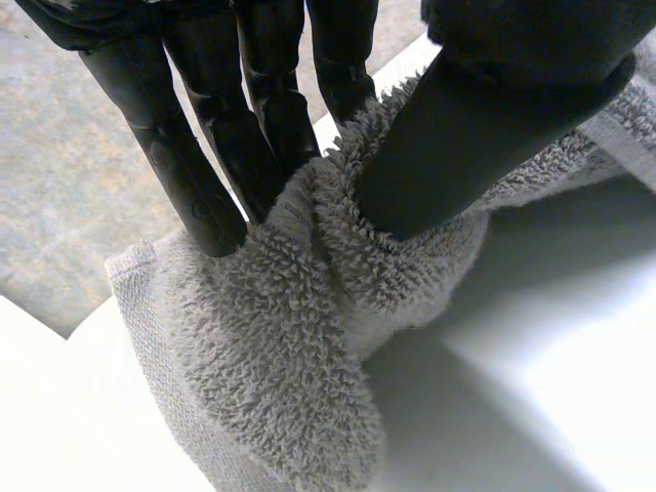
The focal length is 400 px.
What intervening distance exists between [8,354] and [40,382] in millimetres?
62

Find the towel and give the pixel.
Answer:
(309,309)

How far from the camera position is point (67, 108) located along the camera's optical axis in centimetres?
63.5

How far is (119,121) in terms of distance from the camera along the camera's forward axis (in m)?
0.668

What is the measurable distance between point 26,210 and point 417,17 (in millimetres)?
818

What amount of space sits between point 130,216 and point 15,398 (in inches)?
12.69

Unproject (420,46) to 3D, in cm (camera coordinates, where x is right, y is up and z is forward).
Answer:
(18.4, 40.7, 80.3)

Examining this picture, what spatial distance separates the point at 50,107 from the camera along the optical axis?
2.056 feet

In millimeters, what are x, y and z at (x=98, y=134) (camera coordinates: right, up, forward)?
(-382, 191, 663)

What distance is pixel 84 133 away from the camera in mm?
654

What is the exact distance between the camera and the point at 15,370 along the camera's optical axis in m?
0.573

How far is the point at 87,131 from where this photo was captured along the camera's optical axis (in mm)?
655

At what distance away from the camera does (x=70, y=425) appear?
0.473 metres

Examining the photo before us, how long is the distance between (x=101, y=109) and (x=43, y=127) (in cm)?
9.1

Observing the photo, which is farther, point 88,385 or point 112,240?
point 112,240

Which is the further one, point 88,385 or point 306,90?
point 306,90

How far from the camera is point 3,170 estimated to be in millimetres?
626
